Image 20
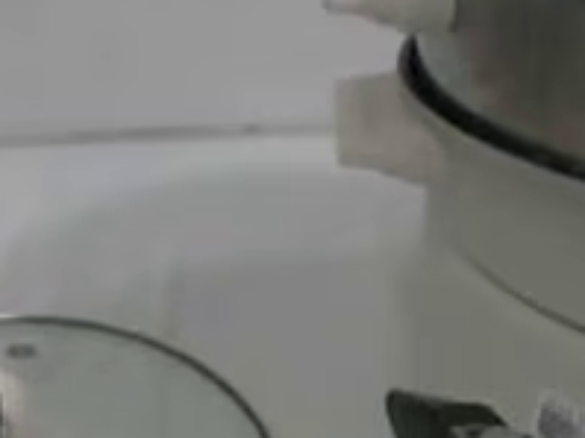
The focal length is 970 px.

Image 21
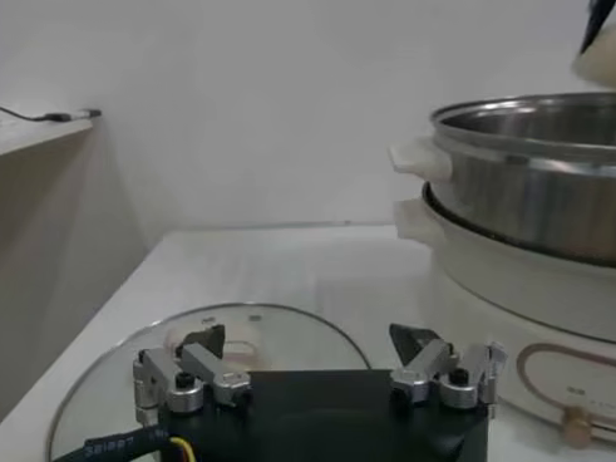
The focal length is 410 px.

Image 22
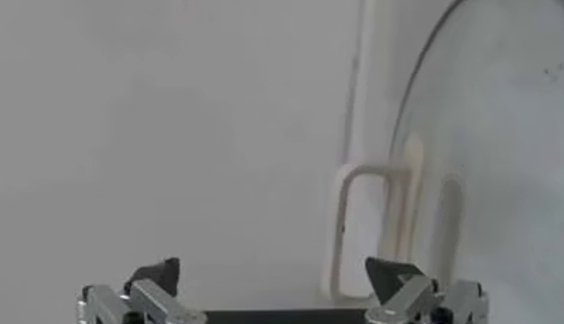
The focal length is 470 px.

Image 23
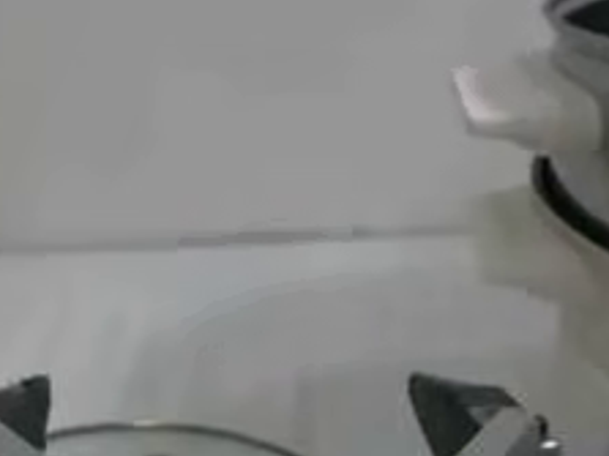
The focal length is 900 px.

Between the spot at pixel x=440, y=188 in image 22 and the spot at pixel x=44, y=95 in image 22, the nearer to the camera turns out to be the spot at pixel x=440, y=188 in image 22.
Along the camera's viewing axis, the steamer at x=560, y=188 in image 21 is 262 mm out.
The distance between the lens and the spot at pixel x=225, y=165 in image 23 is 699 mm.
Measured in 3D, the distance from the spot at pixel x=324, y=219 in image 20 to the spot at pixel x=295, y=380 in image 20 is 164 mm.
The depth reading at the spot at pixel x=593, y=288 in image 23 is 350 mm.
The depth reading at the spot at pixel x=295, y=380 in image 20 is 467 mm.
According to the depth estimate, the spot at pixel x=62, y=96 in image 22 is 652 mm from the camera.
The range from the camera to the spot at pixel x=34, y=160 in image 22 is 662 mm.
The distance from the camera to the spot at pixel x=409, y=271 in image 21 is 566 mm.
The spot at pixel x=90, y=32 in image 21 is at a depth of 622 mm.
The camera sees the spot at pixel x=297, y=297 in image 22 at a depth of 685 mm.
